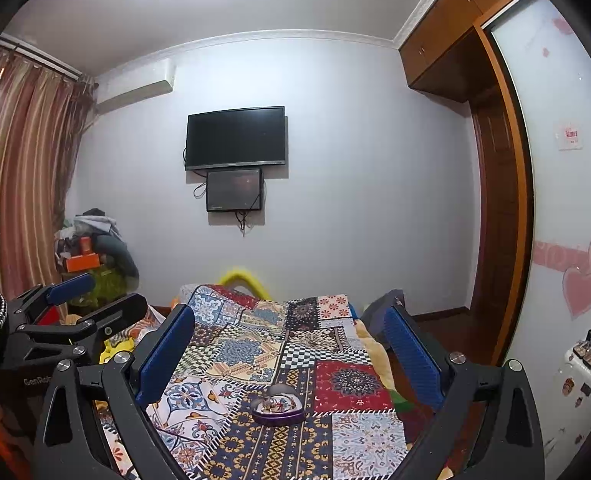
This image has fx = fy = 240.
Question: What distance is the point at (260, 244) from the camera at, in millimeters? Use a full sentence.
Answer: From the viewpoint of this photo, the point at (260, 244) is 1680mm away.

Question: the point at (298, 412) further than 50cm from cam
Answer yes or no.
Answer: no

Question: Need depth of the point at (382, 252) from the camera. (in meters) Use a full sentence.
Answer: The point at (382, 252) has a depth from the camera of 1.719m.

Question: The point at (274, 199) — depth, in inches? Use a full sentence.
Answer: The z-distance from the camera to the point at (274, 199) is 64.8in.

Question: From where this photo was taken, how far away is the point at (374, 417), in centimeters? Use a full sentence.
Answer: The estimated depth of the point at (374, 417) from the camera is 32.3cm.

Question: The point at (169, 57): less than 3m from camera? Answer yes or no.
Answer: yes

